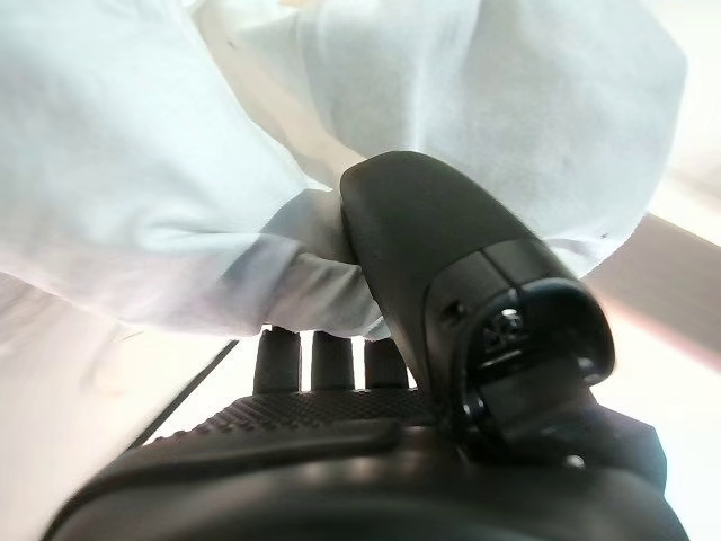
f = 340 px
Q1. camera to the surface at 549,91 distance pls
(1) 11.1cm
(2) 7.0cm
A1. (1)

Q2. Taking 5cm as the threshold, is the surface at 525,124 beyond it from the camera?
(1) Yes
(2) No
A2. (1)

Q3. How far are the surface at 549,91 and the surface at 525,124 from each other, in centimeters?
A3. 1.2cm

